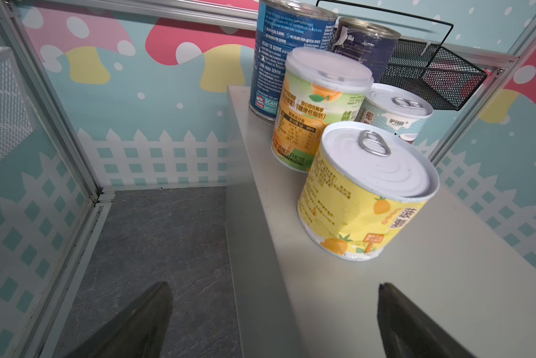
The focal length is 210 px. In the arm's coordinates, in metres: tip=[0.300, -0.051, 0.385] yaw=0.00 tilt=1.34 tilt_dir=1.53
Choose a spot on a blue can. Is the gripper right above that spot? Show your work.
Blue can: pixel (365, 41)
Going straight down, the gripper lands at: (263, 320)
Gap right in the image ≈ 0.096 m
Gap up in the image ≈ 0.226 m
Image right, in the arm's axes = (cos(yaw), sin(yaw)) = (cos(0.00), sin(0.00)) = (1.000, 0.000)
Image up, in the arm's axes = (-sin(yaw), cos(yaw)) = (0.000, 1.000)
Move = gap right × image right + gap up × image up = 0.096 × (1.000, 0.000) + 0.226 × (0.000, 1.000) = (0.096, 0.226) m
Target = tip + move = (0.300, -0.051) + (0.096, 0.226) = (0.396, 0.175) m
Length of the move = √(0.096² + 0.226²) = 0.246 m
Lined up (within 0.02 m)? 0.246 ≥ 0.02, so no
